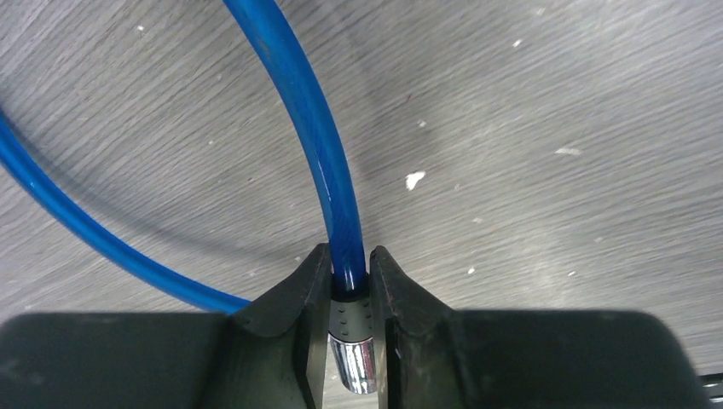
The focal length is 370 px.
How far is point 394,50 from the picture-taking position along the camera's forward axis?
140 millimetres

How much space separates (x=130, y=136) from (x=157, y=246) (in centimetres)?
7.2

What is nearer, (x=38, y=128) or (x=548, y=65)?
(x=548, y=65)

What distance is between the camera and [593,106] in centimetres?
14.0

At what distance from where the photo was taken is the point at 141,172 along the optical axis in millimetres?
191

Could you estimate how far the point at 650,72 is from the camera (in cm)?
13.1

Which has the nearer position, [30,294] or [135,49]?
[135,49]

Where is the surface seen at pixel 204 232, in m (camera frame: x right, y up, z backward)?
(-0.086, -0.013, -0.208)

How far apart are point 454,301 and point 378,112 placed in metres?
0.118

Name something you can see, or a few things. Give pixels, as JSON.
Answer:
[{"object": "blue cable", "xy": [315, 136]}]

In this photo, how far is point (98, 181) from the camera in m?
0.199

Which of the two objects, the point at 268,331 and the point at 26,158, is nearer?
the point at 268,331

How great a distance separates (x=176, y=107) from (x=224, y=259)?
92 millimetres

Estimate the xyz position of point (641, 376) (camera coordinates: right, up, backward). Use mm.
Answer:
(24, -14, -30)

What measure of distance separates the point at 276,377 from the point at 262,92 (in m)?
0.126

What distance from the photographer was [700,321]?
19.2 centimetres

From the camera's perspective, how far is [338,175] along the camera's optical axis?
0.123 metres

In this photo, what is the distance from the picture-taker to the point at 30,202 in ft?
0.706
